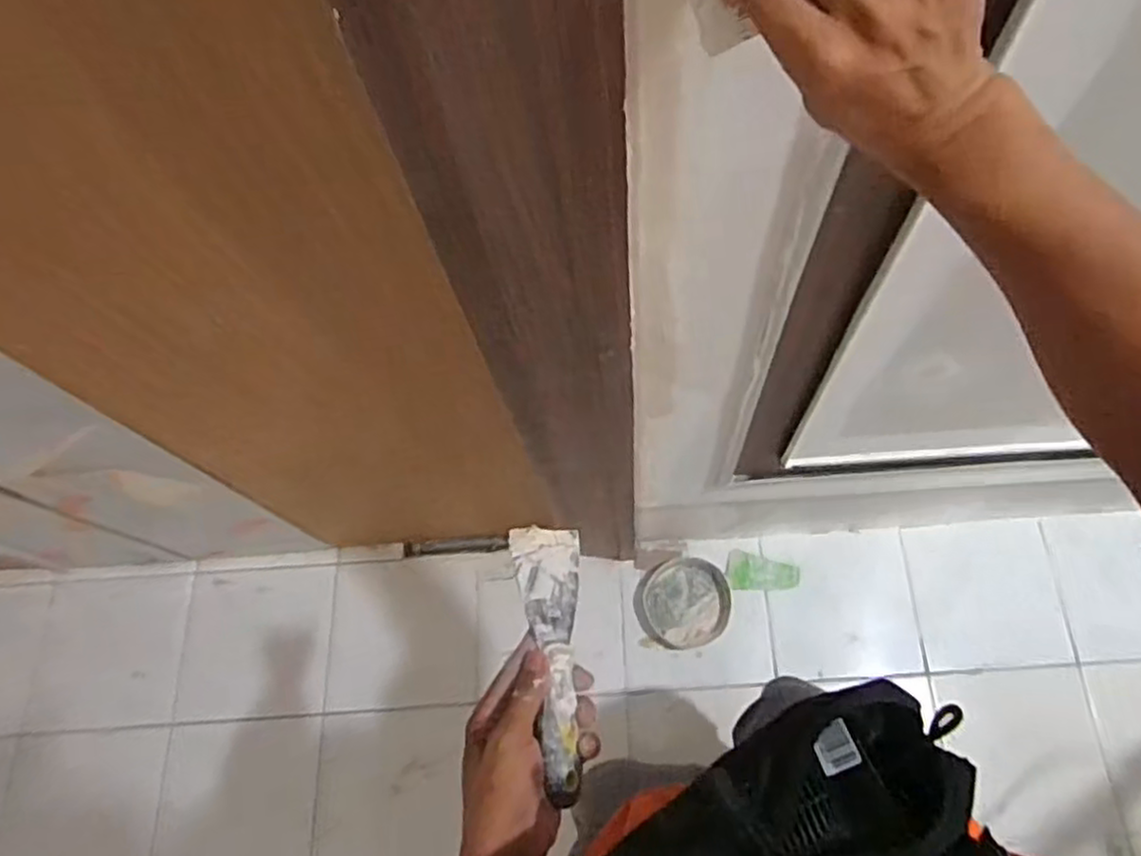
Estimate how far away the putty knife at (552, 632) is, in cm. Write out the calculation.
Edge pixels: (548, 528), (552, 803)
Physical size across the line of sight ≈ 20.6 cm
Apparent size = sqrt((552 - 548)^2 + (803 - 528)^2) = 275 px
Focal length ≈ 730 px
Distance from the camera = focal length * physical size / apparent size = 730 * 20.6 / 275 = 54.7 cm
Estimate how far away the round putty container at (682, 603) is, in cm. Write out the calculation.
Edge pixels: (633, 603), (731, 603)
Physical size across the line of sight ≈ 20.9 cm
Apparent size = 731 - 633 = 98 px
Distance from the camera = focal length * physical size / apparent size = 730 * 20.9 / 98 = 155.7 cm
